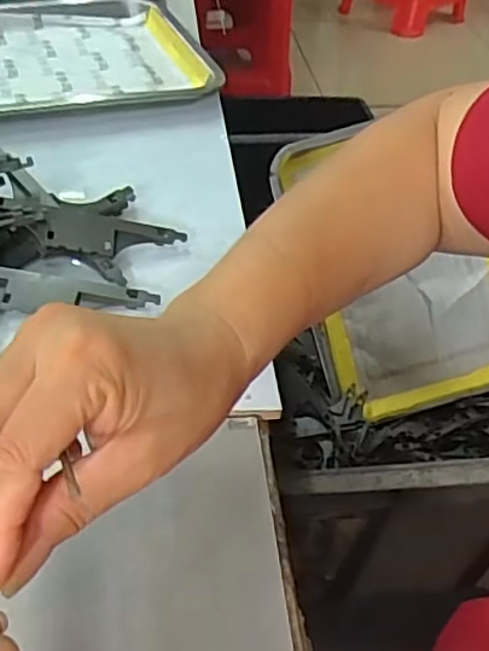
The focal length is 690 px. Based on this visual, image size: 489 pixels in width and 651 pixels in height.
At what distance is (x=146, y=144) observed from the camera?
0.581 m

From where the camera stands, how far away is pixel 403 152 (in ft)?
1.168

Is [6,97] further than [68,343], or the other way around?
[6,97]

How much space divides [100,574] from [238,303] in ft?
0.431

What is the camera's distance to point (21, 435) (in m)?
0.205

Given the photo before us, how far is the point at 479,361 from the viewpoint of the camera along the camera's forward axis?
0.873m

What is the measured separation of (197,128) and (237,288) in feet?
1.147

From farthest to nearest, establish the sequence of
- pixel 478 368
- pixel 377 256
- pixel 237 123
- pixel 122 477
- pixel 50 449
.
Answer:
pixel 237 123 > pixel 478 368 > pixel 377 256 > pixel 122 477 > pixel 50 449

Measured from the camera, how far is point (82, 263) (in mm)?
443

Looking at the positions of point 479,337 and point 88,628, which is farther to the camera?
point 479,337

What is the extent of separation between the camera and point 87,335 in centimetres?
21.8

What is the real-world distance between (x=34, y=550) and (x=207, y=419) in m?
0.075

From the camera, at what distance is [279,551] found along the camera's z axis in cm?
31.9

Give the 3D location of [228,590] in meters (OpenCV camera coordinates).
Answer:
(-0.007, 0.118, 0.301)

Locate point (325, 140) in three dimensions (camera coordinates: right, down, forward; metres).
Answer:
(0.097, -0.222, 0.864)

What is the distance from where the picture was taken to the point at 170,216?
495 millimetres

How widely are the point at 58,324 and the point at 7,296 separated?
0.652ft

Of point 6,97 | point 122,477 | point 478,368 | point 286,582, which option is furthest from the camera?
point 478,368

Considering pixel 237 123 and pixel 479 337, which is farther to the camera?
pixel 237 123

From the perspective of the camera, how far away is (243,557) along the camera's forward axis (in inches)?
12.27

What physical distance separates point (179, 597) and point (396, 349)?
0.619 meters

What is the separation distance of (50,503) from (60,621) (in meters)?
0.085

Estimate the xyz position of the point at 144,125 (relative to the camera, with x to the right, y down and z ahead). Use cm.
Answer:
(-8.5, -16.9, 59.6)
